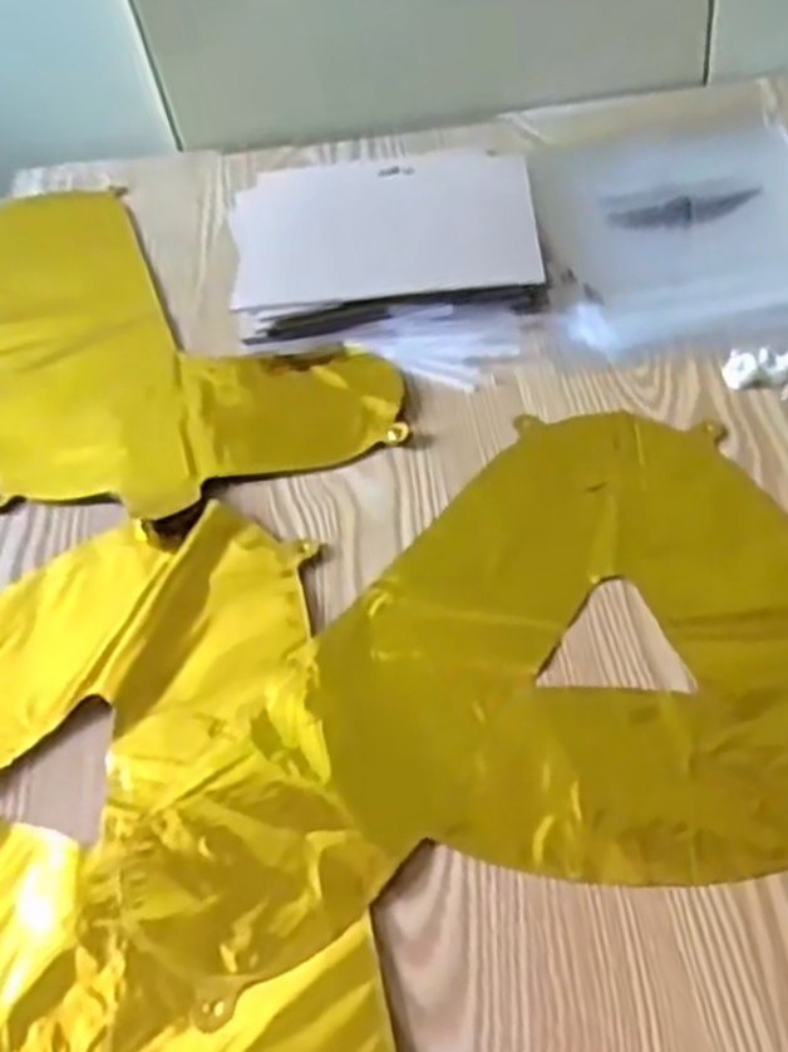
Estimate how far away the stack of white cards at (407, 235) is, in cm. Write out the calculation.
Endpoints: (237, 263), (534, 210)
Physical span ≈ 20.7 cm
Span in the image = √((534 - 237)² + (263 - 210)²) = 302 px
Focal length ≈ 980 px
Depth = focal length × physical span / span in the image = 980 × 20.7 / 302 = 67.2 cm
